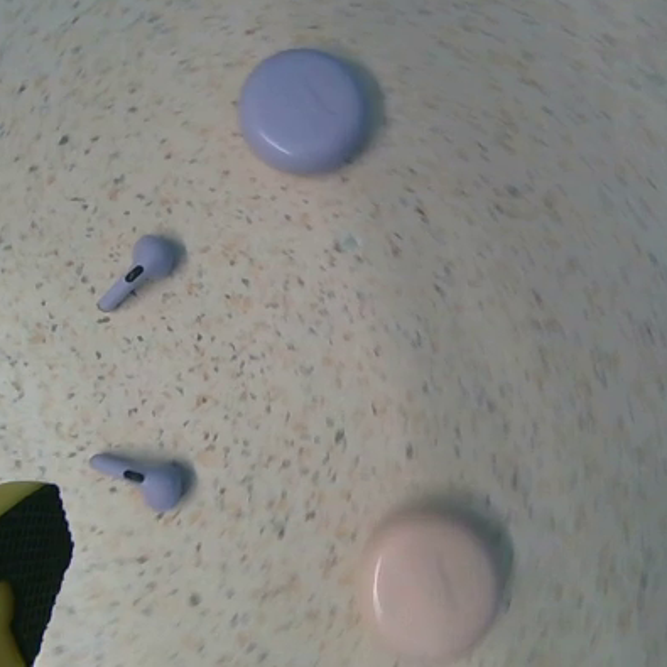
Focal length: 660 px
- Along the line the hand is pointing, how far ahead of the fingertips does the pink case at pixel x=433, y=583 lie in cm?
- 8.1 cm.
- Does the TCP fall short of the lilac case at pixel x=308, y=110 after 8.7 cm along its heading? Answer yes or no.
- Yes.
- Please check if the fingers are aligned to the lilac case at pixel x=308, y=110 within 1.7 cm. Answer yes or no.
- No.
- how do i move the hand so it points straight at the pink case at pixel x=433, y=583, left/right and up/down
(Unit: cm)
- Right 1.7 cm, then down 11.7 cm.
